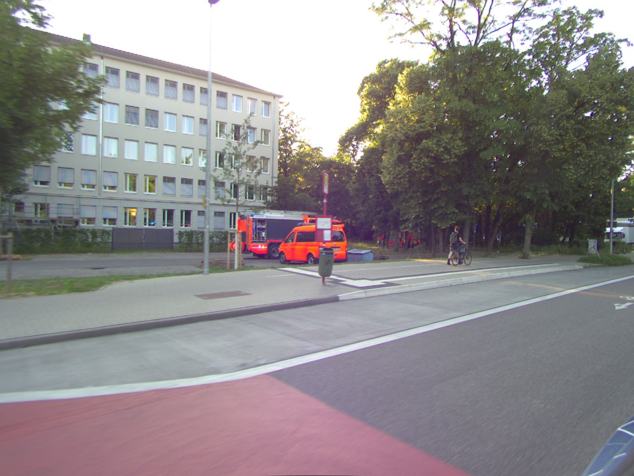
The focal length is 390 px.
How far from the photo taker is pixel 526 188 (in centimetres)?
2549

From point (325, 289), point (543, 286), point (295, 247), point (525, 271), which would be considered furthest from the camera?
point (295, 247)

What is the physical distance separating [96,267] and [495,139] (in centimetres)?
2260

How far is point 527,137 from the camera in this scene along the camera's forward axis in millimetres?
23693

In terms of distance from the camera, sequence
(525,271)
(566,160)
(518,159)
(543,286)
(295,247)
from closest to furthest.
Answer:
(543,286)
(525,271)
(295,247)
(566,160)
(518,159)

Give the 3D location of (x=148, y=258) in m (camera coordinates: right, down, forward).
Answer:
(-10.28, 1.22, 23.99)

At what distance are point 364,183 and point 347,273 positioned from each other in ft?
87.5

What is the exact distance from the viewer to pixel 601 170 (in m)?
22.4

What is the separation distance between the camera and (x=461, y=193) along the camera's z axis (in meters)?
25.1

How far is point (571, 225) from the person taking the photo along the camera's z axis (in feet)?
144

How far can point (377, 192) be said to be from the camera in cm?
3648

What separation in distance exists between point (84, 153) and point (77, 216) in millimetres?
5674

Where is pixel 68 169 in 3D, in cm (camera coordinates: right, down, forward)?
(-2272, -601, 3571)

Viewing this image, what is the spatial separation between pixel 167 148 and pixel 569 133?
34996mm

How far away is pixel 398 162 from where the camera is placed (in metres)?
25.0

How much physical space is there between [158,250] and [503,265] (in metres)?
24.8

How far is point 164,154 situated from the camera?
4084 centimetres

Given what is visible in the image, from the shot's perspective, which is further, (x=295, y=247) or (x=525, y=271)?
(x=295, y=247)

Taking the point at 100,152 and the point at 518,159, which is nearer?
the point at 518,159

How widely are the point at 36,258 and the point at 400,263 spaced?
68.6 feet

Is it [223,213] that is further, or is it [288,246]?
[223,213]

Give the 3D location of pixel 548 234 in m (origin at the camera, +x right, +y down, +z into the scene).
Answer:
(24.31, -0.35, 41.44)

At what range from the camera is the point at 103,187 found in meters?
37.4
